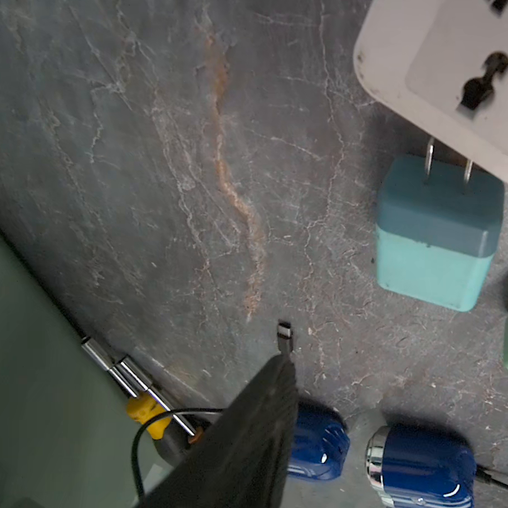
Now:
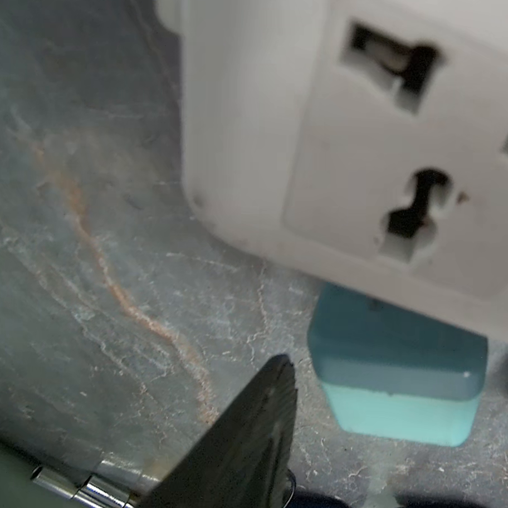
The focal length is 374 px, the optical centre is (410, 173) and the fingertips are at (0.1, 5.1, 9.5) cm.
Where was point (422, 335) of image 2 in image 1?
[458, 203]
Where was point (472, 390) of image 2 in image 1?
[488, 248]
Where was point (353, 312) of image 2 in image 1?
[412, 183]
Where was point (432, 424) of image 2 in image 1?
[452, 281]
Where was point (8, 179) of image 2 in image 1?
[178, 59]
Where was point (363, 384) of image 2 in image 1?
[410, 233]
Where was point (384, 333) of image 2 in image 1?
[431, 198]
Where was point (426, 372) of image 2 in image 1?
[459, 226]
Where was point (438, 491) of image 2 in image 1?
[425, 410]
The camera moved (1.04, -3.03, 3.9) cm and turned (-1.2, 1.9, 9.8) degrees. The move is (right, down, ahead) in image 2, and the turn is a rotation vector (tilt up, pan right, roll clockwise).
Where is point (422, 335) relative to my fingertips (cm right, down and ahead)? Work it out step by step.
Match in image 1: (458, 203)
Lens distortion: small
With the camera's turn undone = (458, 203) rotated by (1.2, -1.9, -9.8) degrees = (449, 188)
Parallax in y = 188 − 335 = -147 px
Pixels from centre = 188 − 173 = 15 px
Depth = (focal length × move down − pixels from centre × move ahead) ÷ parallax = (374 × (-3.03) − 15 × 3.9) ÷ (-147) = (-1133.22 − 58.5) ÷ (-147) = -1191.72 ÷ (-147) = 8.1 cm
Right of the camera ≈ 0.3 cm
Down from the camera ≈ 3.3 cm
Offset = (right, down, depth) − fingertips = (0.3, 3.3, 8.1) − (0.1, 5.1, 9.5) = (0.2, -1.8, -1.4) cm
Between the fingers? no
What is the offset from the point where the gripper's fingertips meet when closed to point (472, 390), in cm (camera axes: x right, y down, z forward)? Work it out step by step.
Match in image 1: (488, 248)
Lens distortion: small
With the camera's turn undone = (488, 248) rotated by (1.2, -1.9, -9.8) degrees = (486, 226)
Parallax in y = 226 − 390 = -164 px
Pixels from centre = 226 − 173 = 53 px
Depth = (focal length × move down − pixels from centre × move ahead) ÷ parallax = (374 × (-3.03) − 53 × 3.9) ÷ (-164) = (-1133.22 − 206.7) ÷ (-164) = -1339.92 ÷ (-164) = 8.2 cm
Right of the camera ≈ 1.3 cm
Down from the camera ≈ 4.4 cm
Offset = (right, down, depth) − fingertips = (1.3, 4.4, 8.2) − (0.1, 5.1, 9.5) = (1.2, -0.7, -1.3) cm
Between the fingers? maybe
